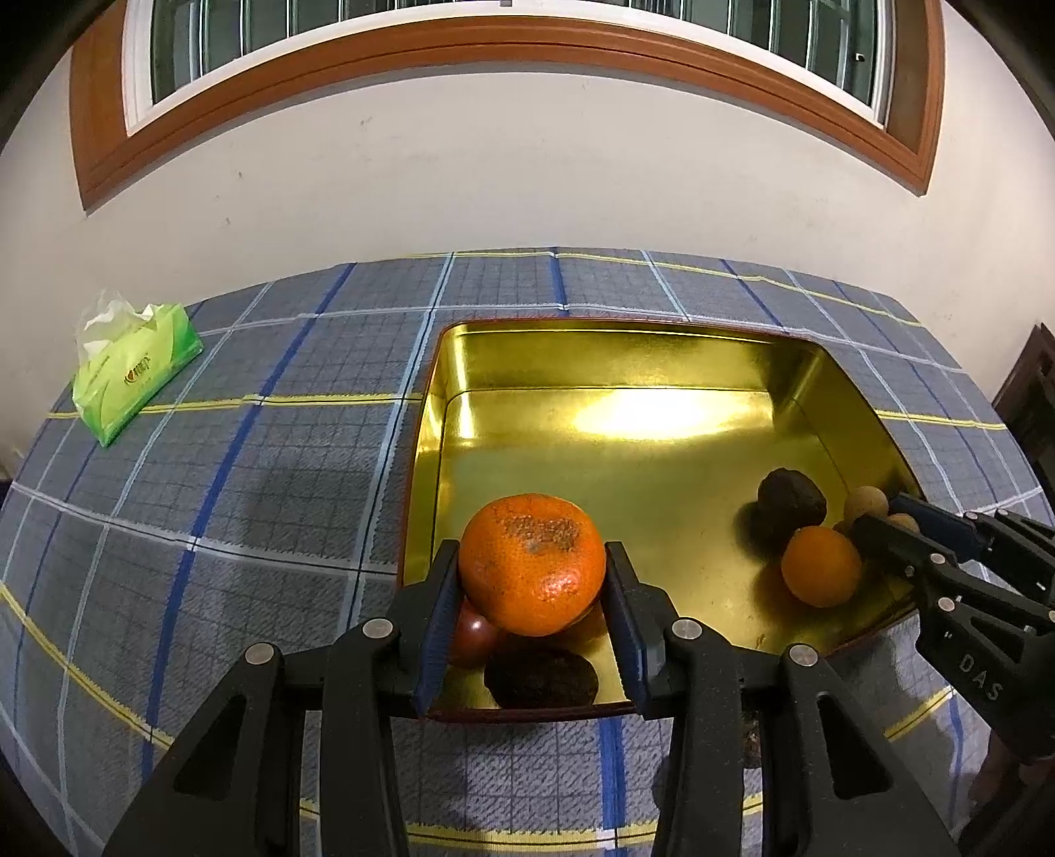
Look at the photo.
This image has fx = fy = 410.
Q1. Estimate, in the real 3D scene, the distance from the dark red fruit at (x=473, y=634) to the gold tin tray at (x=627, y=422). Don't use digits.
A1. Fourteen centimetres.

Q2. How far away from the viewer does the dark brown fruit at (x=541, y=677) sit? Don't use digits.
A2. Eleven centimetres.

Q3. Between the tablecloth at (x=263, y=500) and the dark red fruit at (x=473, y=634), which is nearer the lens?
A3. The dark red fruit.

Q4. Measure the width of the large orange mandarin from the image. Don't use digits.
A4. Four centimetres.

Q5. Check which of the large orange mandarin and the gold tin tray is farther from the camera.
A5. The gold tin tray.

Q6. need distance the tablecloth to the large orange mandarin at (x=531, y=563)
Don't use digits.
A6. Seventeen centimetres.

